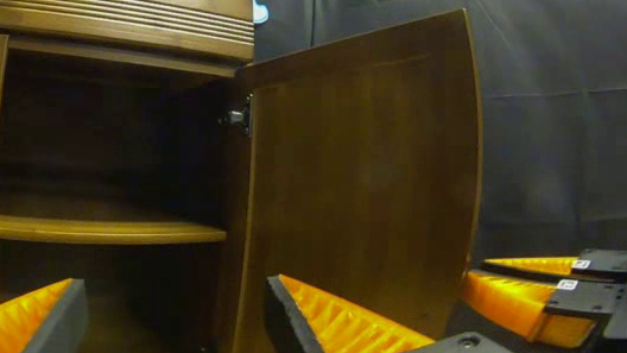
Query: The spot at pixel x=45, y=127 — depth?
Result: ~57.0 centimeters.
Query: Which lies at a shorter distance from the camera: the spot at pixel x=369, y=106 or the spot at pixel x=139, y=227?
Result: The spot at pixel x=369, y=106.
Query: More than 95 centimeters between the camera and the spot at pixel x=255, y=321?
Result: No.
Query: Which has more distance from the camera: the spot at pixel x=196, y=42 or the spot at pixel x=10, y=108?
Result: The spot at pixel x=10, y=108.
Query: How far from the camera would you say the spot at pixel x=304, y=269 is?
Result: ~38.0 centimeters.
Query: The spot at pixel x=139, y=227 and the spot at pixel x=369, y=106: distance?
Result: ~29.0 centimeters.
